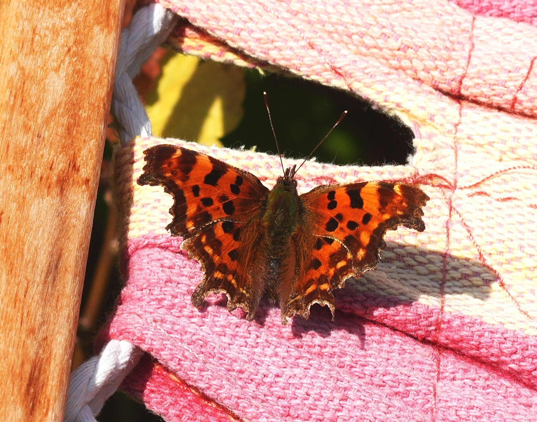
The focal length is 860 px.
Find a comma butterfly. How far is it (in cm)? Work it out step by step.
Location: (275, 228)
Opposite edges: (138, 181), (421, 230)
Size in the image = sqrt((421 - 138)^2 + (230 - 181)^2) = 287 px
True size: about 4.8 cm
Depth = focal length * true size / size in the image = 860 * 4.8 / 287 = 14.4 cm
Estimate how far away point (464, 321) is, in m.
0.151
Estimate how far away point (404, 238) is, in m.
0.156
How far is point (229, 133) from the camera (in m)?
0.191
